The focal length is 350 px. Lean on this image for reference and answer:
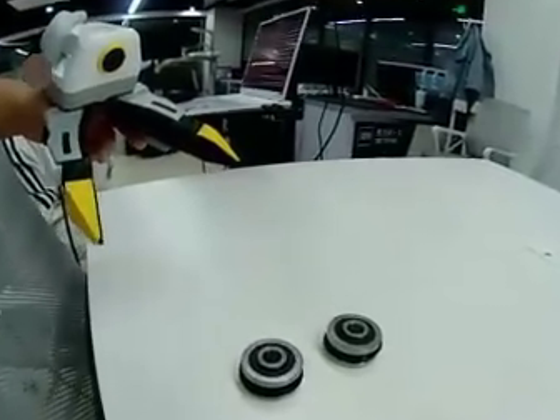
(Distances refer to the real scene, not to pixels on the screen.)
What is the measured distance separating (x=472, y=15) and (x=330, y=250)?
3641 millimetres

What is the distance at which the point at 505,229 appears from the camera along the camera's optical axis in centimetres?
50.8

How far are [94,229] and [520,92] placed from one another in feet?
8.41

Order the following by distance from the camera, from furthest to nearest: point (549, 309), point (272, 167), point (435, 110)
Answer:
point (435, 110) → point (272, 167) → point (549, 309)

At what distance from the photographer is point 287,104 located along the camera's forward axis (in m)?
0.79

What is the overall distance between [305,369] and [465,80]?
96.70 inches

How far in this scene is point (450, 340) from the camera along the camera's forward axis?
0.26 metres

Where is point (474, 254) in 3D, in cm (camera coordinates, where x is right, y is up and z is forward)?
(25.6, -4.9, 41.4)

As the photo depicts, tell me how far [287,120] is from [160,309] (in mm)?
711

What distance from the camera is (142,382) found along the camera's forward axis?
8.28 inches

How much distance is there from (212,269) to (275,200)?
21.0cm

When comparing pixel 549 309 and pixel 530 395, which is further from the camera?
pixel 549 309

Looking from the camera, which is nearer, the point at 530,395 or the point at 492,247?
the point at 530,395

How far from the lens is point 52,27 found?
0.21 m

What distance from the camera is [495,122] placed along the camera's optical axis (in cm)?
205.6

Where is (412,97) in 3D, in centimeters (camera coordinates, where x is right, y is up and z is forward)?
(103.6, 94.3, 261.1)

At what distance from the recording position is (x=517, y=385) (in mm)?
206

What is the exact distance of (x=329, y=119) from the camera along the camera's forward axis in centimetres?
224.2

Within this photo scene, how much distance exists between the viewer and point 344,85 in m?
2.80

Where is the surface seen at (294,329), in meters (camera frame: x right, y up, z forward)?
(0.011, -0.095, 0.270)

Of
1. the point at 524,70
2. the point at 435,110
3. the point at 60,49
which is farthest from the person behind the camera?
the point at 435,110

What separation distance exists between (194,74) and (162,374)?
4.01 metres

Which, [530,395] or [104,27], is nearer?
[530,395]
